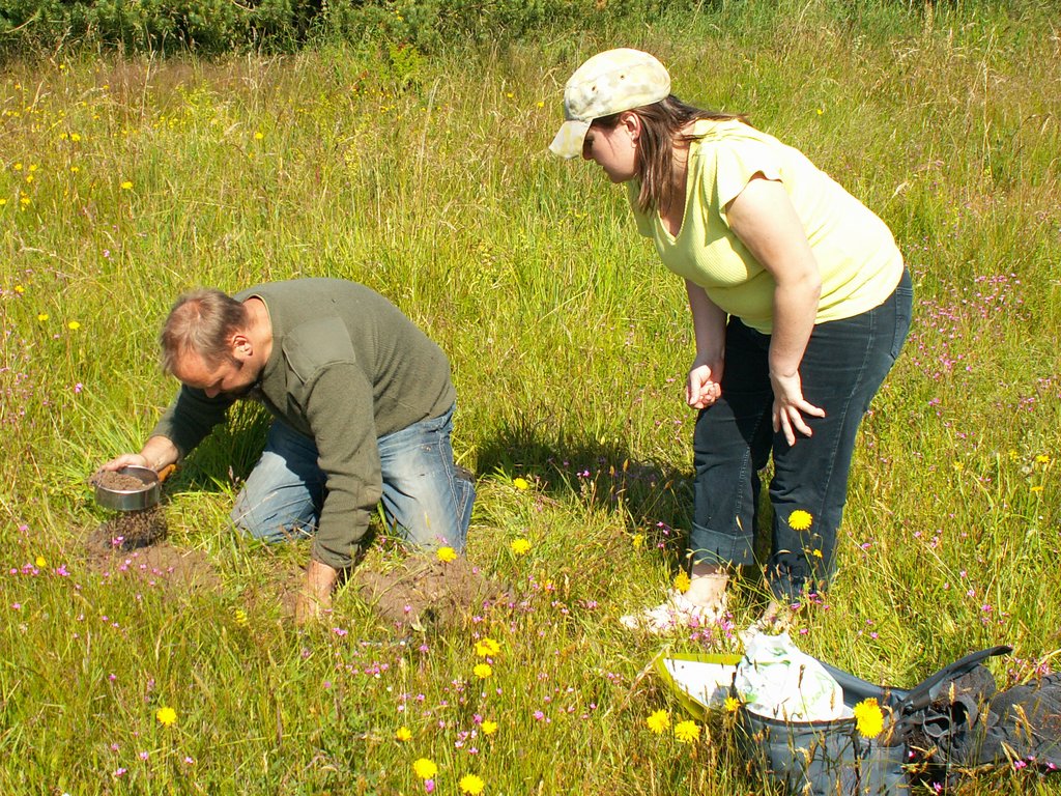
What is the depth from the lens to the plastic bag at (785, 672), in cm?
233.0
